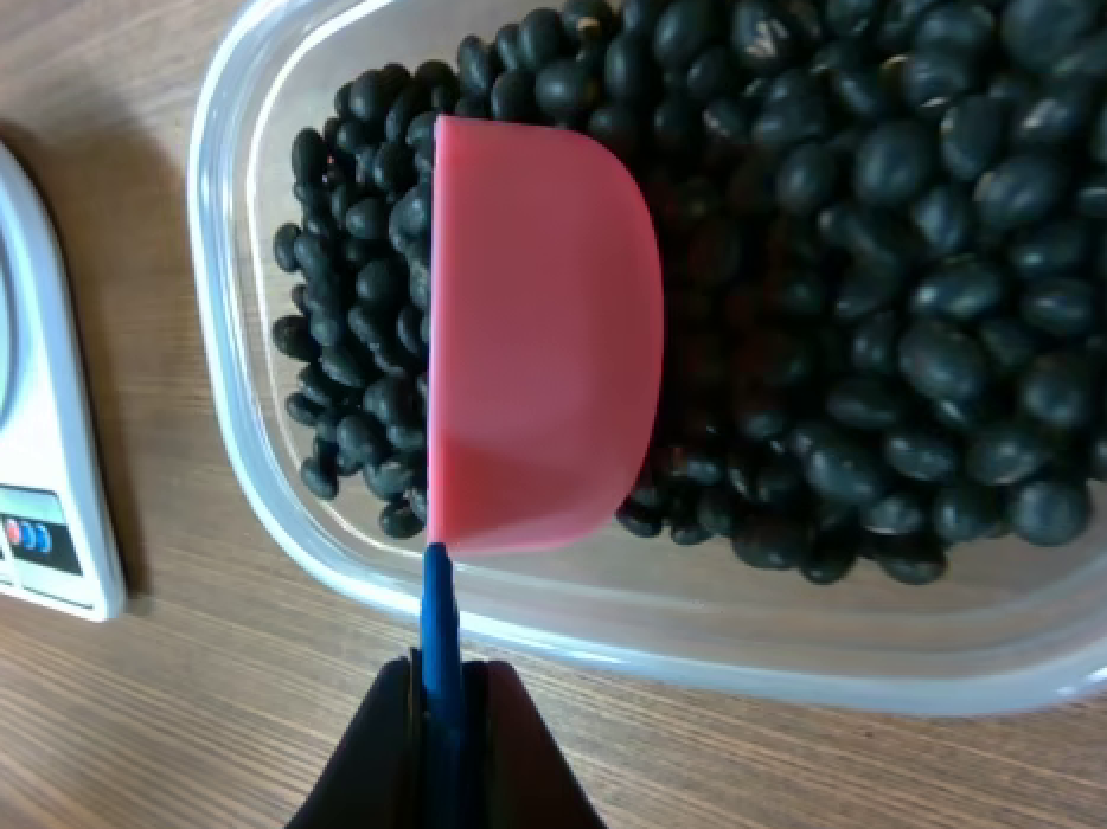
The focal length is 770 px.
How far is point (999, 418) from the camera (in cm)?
9.6
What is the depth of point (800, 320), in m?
0.113
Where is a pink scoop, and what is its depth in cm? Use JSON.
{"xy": [546, 325], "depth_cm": 11.0}
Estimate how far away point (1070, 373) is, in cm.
9.1
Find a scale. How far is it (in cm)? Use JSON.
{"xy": [10, 482], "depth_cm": 33.4}
